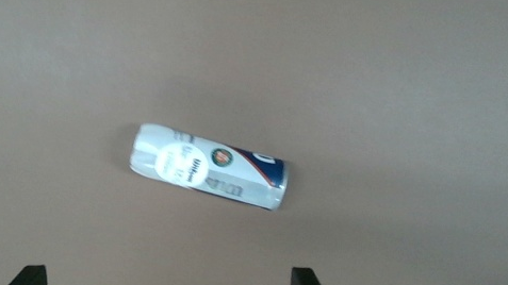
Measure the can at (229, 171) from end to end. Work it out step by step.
True size ≈ 21.6 cm
Edge pixels: (133, 145), (285, 186)
Size in the image = √((285 − 133)² + (186 − 145)²) = 157 px
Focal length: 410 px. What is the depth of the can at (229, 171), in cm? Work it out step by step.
Depth = focal length × true size / size in the image = 410 × 21.6 / 157 = 56.4 cm
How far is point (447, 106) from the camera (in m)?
0.631
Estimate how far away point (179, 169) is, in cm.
56.0
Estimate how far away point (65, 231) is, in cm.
63.3
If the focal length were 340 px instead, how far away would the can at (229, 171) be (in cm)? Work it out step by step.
Depth = focal length × true size / size in the image = 340 × 21.6 / 157 = 46.8 cm
